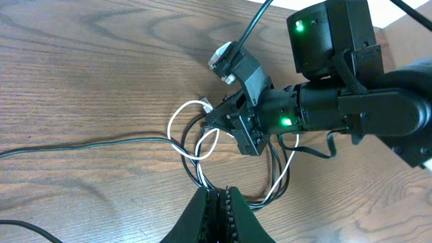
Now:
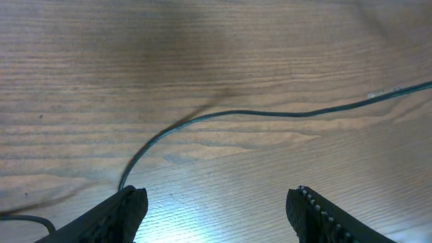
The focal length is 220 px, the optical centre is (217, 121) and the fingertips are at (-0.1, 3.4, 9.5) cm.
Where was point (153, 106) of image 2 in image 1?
[121, 131]
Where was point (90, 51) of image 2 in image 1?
[74, 89]
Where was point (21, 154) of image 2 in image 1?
[8, 166]
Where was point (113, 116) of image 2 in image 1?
[88, 137]
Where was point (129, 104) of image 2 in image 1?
[102, 128]
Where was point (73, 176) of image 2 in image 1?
[52, 184]
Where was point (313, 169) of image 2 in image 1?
[245, 180]
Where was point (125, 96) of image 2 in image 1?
[99, 122]
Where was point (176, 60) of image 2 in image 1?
[141, 97]
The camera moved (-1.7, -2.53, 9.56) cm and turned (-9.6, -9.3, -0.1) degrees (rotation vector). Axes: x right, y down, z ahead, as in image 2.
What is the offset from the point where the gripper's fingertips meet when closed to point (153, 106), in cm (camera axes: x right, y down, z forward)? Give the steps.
Match in image 1: (121, 131)
Lens distortion: small
With the camera's turn undone = (121, 131) rotated by (9.6, 9.3, 0.1) degrees = (161, 94)
Parallax in y = 94 - 106 = -12 px
Pixels from centre = 94 - 121 = -27 px
Depth = (focal length × move down - pixels from centre × move ahead) / parallax = (220 × (-2.53) - (-27) × 9.56) / (-12) = (-556.6 - (-258.12)) / (-12) = -298.48 / (-12) = 24.9 cm
Right of the camera = (x - centre x) × depth / focal length = (153 - 217) × 24.9 / 220 = -7.2 cm
Down from the camera = (y - centre y) × depth / focal length = (106 - 121) × 24.9 / 220 = -1.7 cm
From the fingertips = (right, down, depth) - fingertips = (-7.2, -1.7, 24.9) - (-0.1, 3.4, 9.5) = (-7.1, -5.1, 15.4) cm
Would closing now pinch that exact spot? no
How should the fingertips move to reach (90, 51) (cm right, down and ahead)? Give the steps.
Match in image 1: (74, 89)
Lens distortion: small
With the camera's turn undone = (74, 89) rotated by (9.6, 9.3, 0.1) degrees = (116, 54)
Parallax in x = 116 - 90 = 26 px
Pixels from centre = 116 - 217 = -101 px
Depth = (focal length × move right - pixels from centre × move ahead) / parallax = (220 × (-1.7) - (-101) × 9.56) / 26 = (-374 - (-965.56)) / 26 = 591.56 / 26 = 22.8 cm
Right of the camera = (x - centre x) × depth / focal length = (90 - 217) × 22.8 / 220 = -13.2 cm
Down from the camera = (y - centre y) × depth / focal length = (51 - 121) × 22.8 / 220 = -7.3 cm
From the fingertips = (right, down, depth) - fingertips = (-13.2, -7.3, 22.8) - (-0.1, 3.4, 9.5) = (-13.1, -10.7, 13.3) cm
Would closing now pinch that exact spot? no
